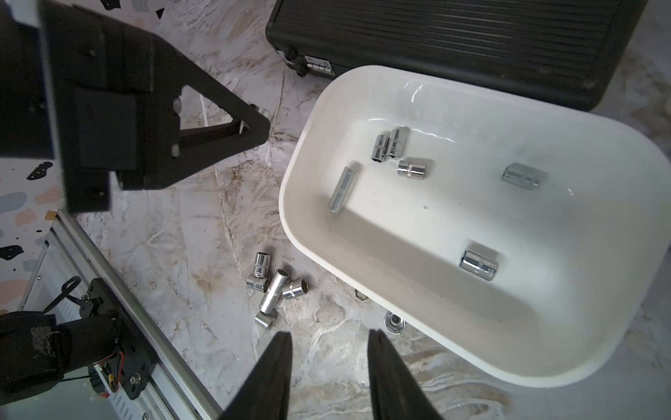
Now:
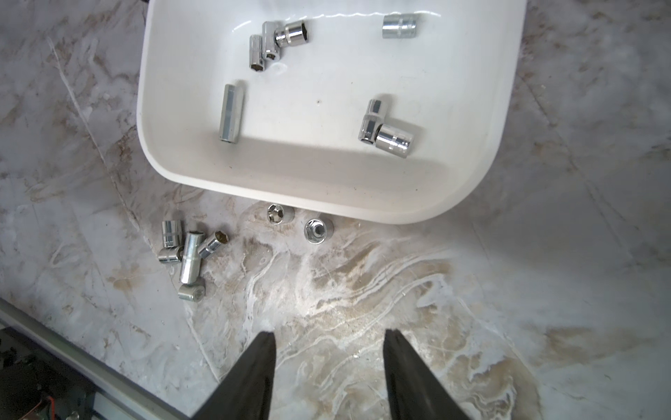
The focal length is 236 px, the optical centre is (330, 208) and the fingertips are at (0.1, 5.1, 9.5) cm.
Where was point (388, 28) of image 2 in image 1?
[509, 175]
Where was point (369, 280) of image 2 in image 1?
[429, 379]
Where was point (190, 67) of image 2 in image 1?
[325, 147]
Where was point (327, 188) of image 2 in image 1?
[416, 287]
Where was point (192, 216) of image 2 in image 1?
[280, 255]
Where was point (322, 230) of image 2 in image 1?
[397, 320]
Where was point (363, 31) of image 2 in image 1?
[483, 166]
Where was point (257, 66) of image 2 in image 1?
[377, 160]
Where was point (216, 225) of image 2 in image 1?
[300, 272]
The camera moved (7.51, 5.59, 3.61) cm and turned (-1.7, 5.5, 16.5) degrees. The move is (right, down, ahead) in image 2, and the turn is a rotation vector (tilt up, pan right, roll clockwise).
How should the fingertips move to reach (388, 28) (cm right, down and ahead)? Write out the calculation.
Match in image 1: (509, 175)
Lens distortion: small, but non-square pixels can throw off triangulation
Depth by eye ≈ 18.2 cm
Right of the camera ≈ 4.5 cm
Down from the camera ≈ -13.0 cm
Offset = (right, down, depth) - fingertips = (4.5, -13.0, 18.2) - (0.1, 5.1, 9.5) = (4.4, -18.1, 8.7) cm
Is that point where the fingertips would close? no
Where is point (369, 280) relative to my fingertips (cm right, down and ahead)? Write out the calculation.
Match in image 1: (429, 379)
Lens distortion: small
Without the rotation = (429, 379) rotated by (1.7, -5.5, -16.5) degrees = (442, 332)
Disparity in x = 442 - 369 = 73 px
Pixels from centre = 442 - 330 = 112 px
Depth = (focal length × move right - pixels from centre × move ahead) / disparity = (236 × 7.51 - 112 × 3.61) / 73 = (1772.36 - 404.32) / 73 = 1368.04 / 73 = 18.7 cm
Right of the camera ≈ 3.2 cm
Down from the camera ≈ 5.3 cm
Offset = (right, down, depth) - fingertips = (3.2, 5.3, 18.7) - (0.1, 5.1, 9.5) = (3.1, 0.2, 9.2) cm
Is that point where the fingertips would close? no
